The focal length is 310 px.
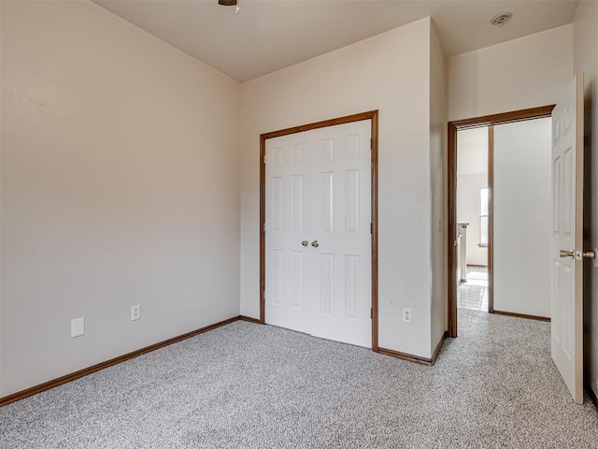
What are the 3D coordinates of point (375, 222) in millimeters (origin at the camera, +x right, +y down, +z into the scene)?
(643, -20, 2652)

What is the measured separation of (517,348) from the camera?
272 cm

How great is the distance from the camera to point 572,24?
2.52 metres

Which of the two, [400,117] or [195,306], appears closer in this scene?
[400,117]

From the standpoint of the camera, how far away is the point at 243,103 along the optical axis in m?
3.59

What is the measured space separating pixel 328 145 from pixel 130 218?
1.82 m

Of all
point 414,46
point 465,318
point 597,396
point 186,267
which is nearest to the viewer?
point 597,396

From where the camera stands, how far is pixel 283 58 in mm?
3045

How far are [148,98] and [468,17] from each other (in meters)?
2.65

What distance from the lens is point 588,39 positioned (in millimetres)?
2111

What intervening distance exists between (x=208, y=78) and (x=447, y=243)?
2.90 m

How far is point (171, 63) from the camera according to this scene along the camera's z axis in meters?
2.85

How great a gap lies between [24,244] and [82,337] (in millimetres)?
752

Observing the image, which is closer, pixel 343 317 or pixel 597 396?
pixel 597 396

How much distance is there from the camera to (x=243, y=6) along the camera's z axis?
7.51ft

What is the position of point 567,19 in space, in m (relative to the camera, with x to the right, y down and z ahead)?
(2.10, -1.60, 2.46)

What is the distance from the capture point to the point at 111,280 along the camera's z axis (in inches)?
94.7

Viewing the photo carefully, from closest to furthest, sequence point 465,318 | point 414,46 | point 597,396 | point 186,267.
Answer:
1. point 597,396
2. point 414,46
3. point 186,267
4. point 465,318

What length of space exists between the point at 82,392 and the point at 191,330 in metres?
1.09

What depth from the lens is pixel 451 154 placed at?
3.05m

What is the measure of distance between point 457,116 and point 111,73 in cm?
302

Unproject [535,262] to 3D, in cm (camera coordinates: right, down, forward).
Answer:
(277, 44, 367)

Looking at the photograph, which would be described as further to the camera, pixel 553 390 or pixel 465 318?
pixel 465 318
